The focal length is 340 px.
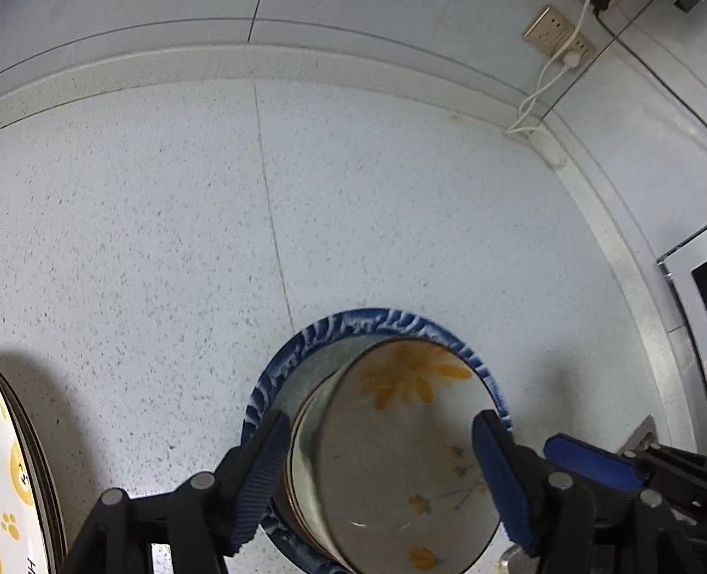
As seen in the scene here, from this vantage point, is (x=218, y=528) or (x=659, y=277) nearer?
(x=218, y=528)

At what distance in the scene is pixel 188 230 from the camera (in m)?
0.241

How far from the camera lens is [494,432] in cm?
9.3

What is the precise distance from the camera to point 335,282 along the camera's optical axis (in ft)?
0.855

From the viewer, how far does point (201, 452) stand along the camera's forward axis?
0.170 meters

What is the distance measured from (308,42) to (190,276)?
349 mm

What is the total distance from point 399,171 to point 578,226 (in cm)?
36.4

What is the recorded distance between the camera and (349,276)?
26.7cm

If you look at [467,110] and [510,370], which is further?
[467,110]

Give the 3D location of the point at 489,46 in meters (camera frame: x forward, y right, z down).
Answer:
(0.400, 0.199, -0.391)

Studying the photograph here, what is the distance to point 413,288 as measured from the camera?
283 millimetres

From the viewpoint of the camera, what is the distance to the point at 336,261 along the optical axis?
0.271 metres

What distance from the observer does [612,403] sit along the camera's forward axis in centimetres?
31.3

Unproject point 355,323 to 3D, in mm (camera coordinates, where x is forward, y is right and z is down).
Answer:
(197, 1, 21)

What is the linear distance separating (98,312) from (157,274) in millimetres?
53

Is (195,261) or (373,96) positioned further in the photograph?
(373,96)

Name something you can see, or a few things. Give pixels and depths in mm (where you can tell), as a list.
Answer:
- white cable [564, 45]
- blue-rimmed plate [387, 321]: 205 mm

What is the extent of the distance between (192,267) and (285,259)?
0.072 meters
